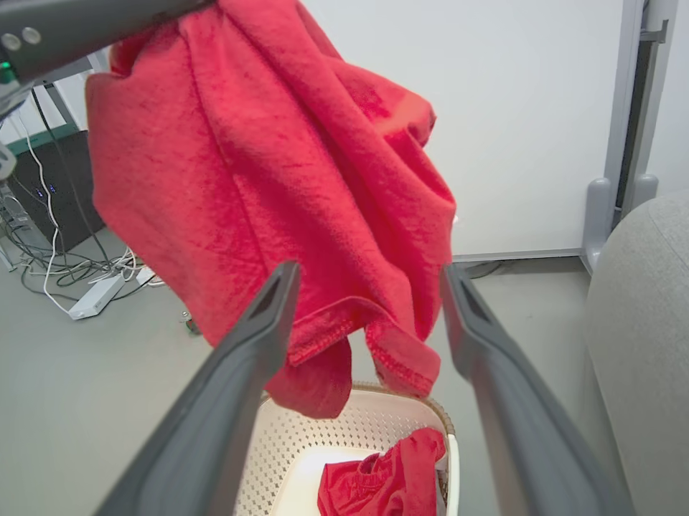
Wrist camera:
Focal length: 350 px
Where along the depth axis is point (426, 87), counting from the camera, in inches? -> The depth is 24.6 inches.
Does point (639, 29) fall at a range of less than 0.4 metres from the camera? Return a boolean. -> false
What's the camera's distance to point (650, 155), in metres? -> It's roughly 0.583 metres from the lens.
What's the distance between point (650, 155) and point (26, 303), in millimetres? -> roughly 1967 millimetres
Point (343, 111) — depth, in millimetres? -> I'd say 127 millimetres.
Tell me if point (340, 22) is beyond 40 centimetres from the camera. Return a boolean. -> true
